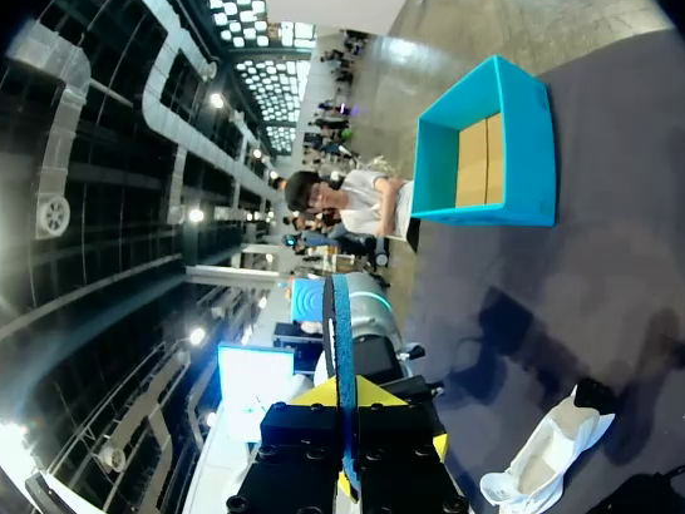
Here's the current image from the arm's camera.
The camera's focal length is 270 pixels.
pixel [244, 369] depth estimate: 1.96 meters
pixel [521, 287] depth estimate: 0.43 meters
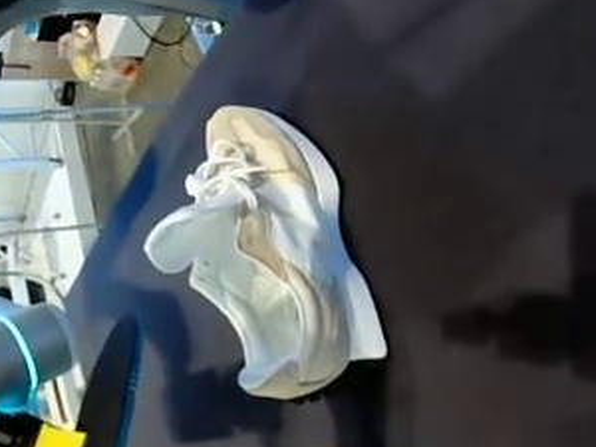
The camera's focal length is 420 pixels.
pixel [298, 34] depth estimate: 0.41 meters
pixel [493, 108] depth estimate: 0.28 meters
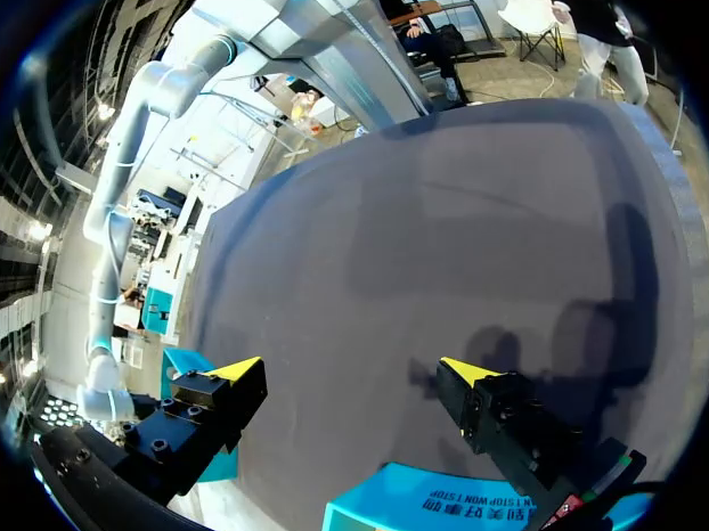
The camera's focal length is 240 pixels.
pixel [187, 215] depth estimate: 3.27 meters
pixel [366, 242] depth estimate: 0.42 meters
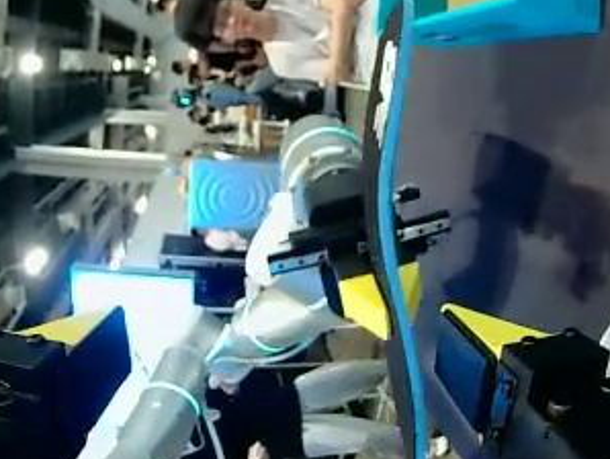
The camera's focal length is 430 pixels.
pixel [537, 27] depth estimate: 0.41 meters
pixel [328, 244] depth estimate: 0.31 meters
